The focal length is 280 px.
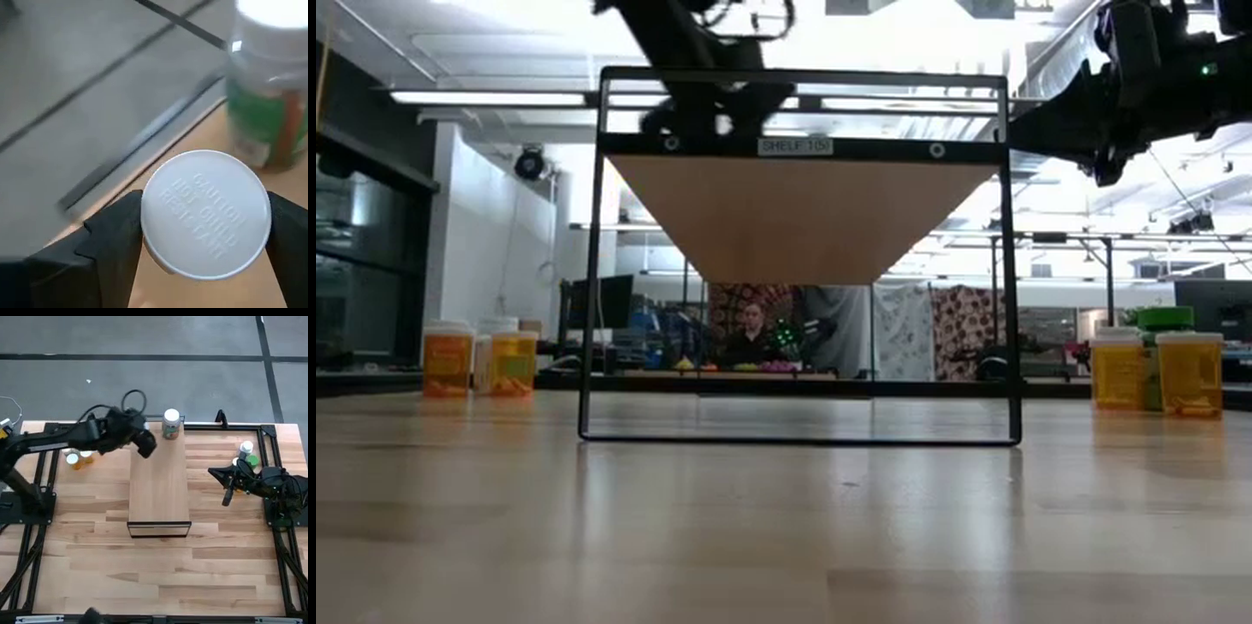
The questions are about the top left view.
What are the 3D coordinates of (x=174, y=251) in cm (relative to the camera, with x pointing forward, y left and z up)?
(8.9, -0.7, -3.2)

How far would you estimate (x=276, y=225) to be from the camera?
8.6 cm

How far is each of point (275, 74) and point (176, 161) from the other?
6.6 centimetres

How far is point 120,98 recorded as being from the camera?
1.57 m

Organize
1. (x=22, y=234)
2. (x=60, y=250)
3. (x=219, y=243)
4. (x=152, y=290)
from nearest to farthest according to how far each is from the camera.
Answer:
(x=60, y=250)
(x=219, y=243)
(x=152, y=290)
(x=22, y=234)

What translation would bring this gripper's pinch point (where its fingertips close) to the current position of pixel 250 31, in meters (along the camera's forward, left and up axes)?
(0.008, -0.020, 0.073)

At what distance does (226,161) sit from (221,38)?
1748 mm

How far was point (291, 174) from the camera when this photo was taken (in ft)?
0.61

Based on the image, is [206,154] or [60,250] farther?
[206,154]

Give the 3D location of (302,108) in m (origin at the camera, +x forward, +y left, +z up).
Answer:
(0.133, -0.075, 0.023)

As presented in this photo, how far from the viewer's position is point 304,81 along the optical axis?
0.12m

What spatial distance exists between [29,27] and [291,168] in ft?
8.09

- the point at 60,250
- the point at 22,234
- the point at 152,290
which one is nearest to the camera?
the point at 60,250

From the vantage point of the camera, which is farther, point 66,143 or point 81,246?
point 66,143

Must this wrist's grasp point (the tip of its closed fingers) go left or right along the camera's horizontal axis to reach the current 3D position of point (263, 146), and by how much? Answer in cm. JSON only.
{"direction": "right", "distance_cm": 4.6}

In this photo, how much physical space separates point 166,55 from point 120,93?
1.220 ft

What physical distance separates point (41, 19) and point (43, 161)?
1.35 m

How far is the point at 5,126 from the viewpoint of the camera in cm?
167.7

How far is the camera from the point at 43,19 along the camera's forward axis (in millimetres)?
2212

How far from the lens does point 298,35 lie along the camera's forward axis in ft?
0.35

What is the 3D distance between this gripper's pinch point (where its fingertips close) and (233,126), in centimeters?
7.6

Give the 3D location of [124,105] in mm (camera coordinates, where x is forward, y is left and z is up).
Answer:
(1533, 156, 263)

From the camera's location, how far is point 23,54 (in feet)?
6.68

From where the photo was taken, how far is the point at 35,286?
40mm

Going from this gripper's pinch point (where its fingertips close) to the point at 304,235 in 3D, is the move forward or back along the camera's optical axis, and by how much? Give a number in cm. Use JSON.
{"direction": "back", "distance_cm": 3.8}

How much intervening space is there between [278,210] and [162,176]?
0.132 feet

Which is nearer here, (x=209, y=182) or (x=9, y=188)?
(x=209, y=182)
